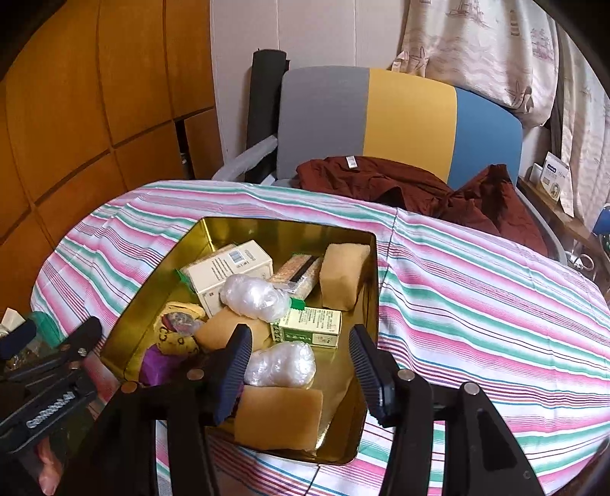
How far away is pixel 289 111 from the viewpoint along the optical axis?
2.803 ft

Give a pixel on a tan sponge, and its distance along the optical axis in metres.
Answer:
[278, 416], 0.156 metres

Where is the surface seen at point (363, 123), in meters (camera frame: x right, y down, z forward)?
(0.258, -0.576, 0.786)

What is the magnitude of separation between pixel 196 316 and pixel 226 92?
4.568ft

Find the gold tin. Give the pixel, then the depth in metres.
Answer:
[290, 229], 0.341 metres

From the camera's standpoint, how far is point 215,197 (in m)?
0.512

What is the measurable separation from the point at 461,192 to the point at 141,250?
95.5 centimetres

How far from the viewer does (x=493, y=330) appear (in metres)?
0.244

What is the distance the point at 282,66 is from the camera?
2.668 ft

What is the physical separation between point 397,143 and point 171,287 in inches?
36.15

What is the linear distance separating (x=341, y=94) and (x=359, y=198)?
1.511 ft

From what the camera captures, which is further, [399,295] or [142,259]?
[142,259]

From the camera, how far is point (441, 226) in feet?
1.373

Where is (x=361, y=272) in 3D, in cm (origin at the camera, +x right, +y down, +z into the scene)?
(7.2, 0.7, 26.8)

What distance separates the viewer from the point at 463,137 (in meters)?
0.669

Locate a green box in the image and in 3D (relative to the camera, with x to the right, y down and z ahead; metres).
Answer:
[309, 328], at (0.010, 0.062, 0.228)

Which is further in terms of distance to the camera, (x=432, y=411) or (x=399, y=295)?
(x=399, y=295)

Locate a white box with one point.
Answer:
(229, 271)

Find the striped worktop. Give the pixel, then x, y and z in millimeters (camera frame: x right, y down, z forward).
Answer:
[477,298], at (277, 49, 286)

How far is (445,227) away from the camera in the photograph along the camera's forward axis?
1.366 feet

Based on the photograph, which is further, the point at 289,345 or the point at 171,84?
the point at 171,84

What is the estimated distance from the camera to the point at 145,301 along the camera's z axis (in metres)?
0.257
